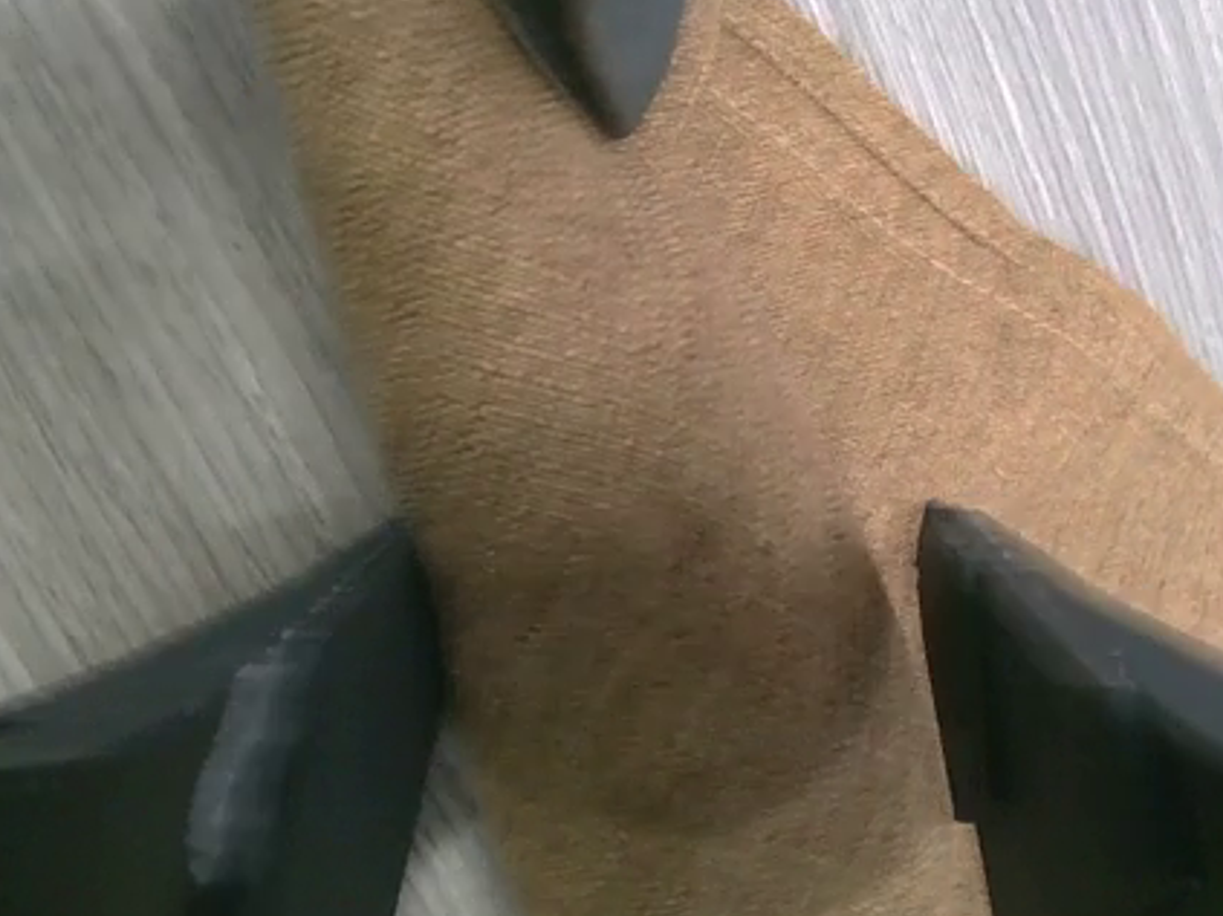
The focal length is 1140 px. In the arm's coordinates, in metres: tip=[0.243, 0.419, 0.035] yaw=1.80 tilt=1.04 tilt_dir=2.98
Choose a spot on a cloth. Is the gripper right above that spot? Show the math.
Cloth: pixel (680, 362)
Going straight down, the gripper lands at: (685, 539)
Offset right in the image ~ -0.008 m
Offset up in the image ~ 0.022 m
Image right, in the arm's axes = (cos(yaw), sin(yaw)) = (cos(1.80), sin(1.80)) = (-0.227, 0.974)
Image up, in the arm's axes = (-sin(yaw), cos(yaw)) = (-0.974, -0.227)
Move = offset right * image right + offset up * image up = -0.008 * (-0.227, 0.974) + 0.022 * (-0.974, -0.227) = (-0.020, -0.013) m
Goal = tip + move = (0.243, 0.419) + (-0.020, -0.013) = (0.223, 0.406) m
Distance to move = sqrt((-0.020)**2 + (-0.013)**2) = 0.024 m
Lined up (within 0.02 m)? 0.024 >= 0.02, so no
